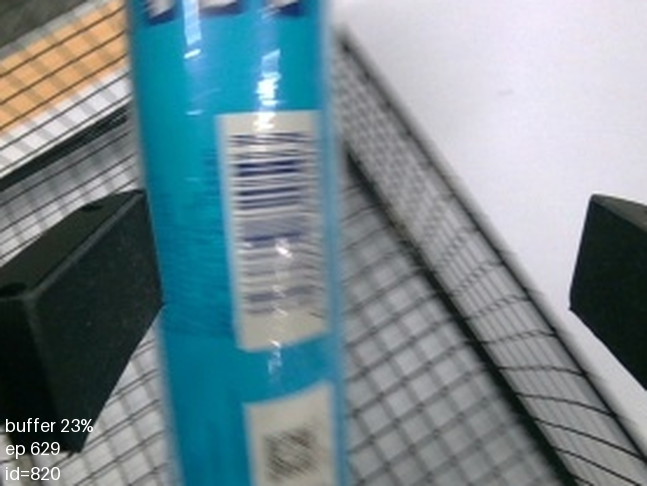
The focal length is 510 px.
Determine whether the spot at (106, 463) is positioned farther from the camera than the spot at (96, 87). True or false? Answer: False
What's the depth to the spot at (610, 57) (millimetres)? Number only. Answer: 253
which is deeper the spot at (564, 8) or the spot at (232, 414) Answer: spot at (564, 8)
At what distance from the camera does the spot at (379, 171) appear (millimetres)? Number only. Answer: 246
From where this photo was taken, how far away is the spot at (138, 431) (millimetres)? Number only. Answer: 231
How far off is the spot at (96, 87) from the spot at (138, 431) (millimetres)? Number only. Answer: 172
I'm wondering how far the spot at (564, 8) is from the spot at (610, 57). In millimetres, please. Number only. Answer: 36
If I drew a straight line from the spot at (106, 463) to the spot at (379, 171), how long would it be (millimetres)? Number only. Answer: 182
